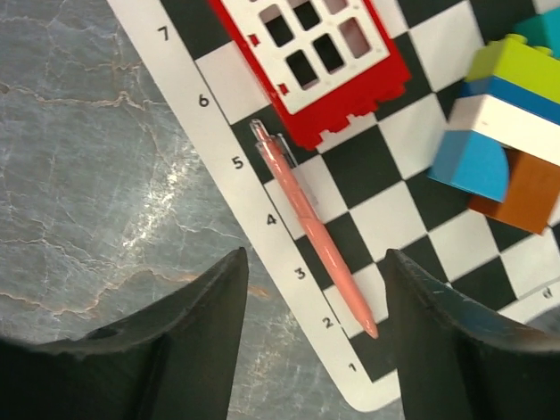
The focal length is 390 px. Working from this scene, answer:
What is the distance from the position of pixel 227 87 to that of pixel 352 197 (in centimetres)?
9.2

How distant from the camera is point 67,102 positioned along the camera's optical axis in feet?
0.69

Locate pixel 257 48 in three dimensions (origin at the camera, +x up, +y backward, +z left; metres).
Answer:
(0.072, -0.174, 0.010)

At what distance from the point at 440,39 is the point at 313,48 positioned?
0.08m

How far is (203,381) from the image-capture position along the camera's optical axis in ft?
0.31

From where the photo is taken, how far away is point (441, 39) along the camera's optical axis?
20.5 centimetres

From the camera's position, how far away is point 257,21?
0.17 metres

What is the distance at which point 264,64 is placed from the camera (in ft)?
0.57

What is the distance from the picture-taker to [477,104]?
0.19 m

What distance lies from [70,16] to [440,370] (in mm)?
226

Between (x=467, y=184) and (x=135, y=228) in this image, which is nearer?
(x=467, y=184)

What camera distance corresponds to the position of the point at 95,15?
0.661 feet

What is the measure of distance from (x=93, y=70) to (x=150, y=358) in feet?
0.61

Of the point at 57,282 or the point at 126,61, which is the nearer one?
the point at 126,61

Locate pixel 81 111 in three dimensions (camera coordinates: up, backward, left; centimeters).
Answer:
(5.1, -21.1, 10.2)

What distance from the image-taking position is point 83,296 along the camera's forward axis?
0.757 ft

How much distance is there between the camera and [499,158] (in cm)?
18.8

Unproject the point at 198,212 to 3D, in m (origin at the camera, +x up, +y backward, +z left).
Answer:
(-0.002, -0.222, 0.045)

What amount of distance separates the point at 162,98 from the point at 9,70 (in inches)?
2.90

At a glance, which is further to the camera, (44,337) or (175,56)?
(44,337)

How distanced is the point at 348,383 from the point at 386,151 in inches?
5.95
